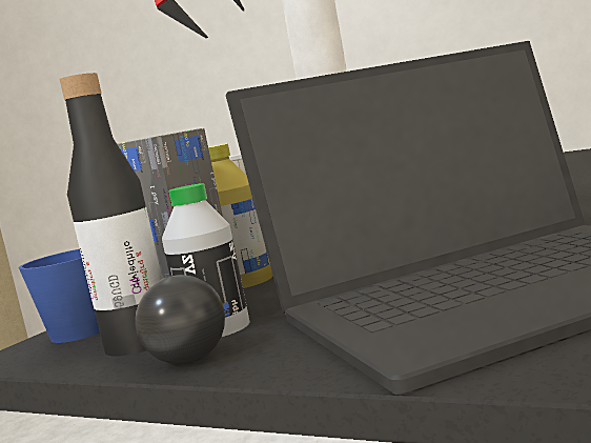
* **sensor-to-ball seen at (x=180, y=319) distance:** 52.4 centimetres
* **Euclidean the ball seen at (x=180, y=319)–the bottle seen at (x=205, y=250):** 8.8 centimetres
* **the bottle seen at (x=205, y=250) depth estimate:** 59.9 centimetres
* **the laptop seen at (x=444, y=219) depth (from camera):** 66.0 centimetres
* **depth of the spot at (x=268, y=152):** 62.6 centimetres
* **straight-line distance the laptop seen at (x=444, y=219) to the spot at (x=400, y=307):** 14.6 centimetres
